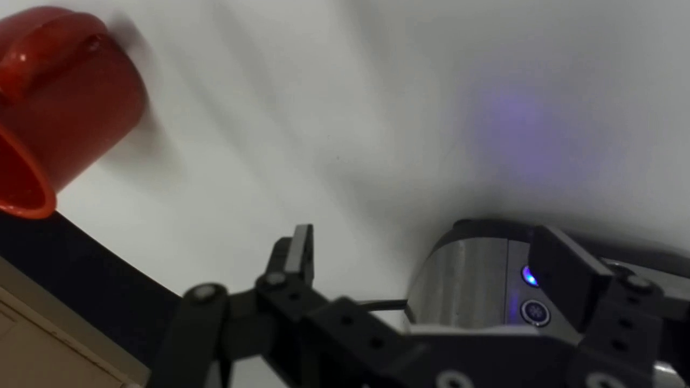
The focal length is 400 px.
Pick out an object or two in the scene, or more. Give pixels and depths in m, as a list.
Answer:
- blue light (530, 276): 0.163 m
- toaster (469, 281): 0.170 m

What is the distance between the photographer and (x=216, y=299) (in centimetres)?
10.4

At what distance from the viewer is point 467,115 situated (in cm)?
17.5

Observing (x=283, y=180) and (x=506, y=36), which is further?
(x=283, y=180)

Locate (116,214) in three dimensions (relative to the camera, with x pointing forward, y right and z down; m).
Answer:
(0.352, -0.204, 0.017)

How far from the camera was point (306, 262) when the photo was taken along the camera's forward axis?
0.438 feet

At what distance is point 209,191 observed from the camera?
281mm

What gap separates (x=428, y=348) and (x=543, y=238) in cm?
9.3

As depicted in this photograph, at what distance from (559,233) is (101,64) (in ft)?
0.761

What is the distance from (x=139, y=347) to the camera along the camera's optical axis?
0.753m

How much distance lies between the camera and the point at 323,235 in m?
0.272

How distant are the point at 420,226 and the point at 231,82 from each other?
0.435 feet

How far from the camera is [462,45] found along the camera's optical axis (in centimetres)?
15.5

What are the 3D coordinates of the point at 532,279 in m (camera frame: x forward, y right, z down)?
(0.162, 0.076, 0.034)

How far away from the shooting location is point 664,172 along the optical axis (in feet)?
0.535

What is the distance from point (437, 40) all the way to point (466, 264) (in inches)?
3.79

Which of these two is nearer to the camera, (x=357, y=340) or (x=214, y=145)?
(x=357, y=340)

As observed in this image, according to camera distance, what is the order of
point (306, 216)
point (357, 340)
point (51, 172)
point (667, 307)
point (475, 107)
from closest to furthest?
point (357, 340) → point (667, 307) → point (475, 107) → point (51, 172) → point (306, 216)
